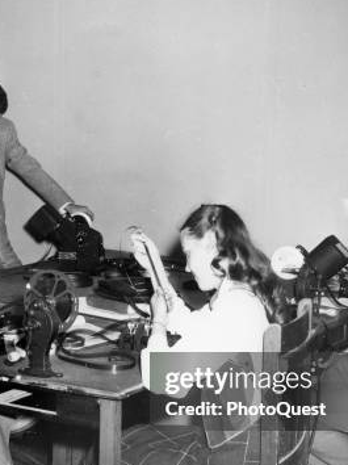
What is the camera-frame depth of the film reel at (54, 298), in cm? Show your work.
Edge pixels: (57, 271), (58, 331)
Real size across the line of sight ≈ 18.0 cm
Size in pixels = √((58 − 57)² + (331 − 271)²) = 60 px
Focal length ≈ 840 px
Depth = focal length × real size ÷ size in pixels = 840 × 18.0 ÷ 60 = 252.0 cm
